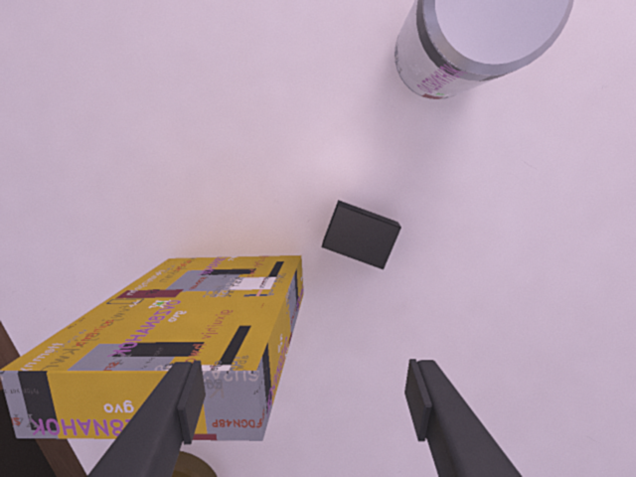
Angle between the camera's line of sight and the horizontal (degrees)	76
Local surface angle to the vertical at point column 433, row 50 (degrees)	1
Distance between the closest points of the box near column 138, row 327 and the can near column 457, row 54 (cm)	15.5
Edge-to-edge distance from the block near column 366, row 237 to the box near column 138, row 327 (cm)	2.2
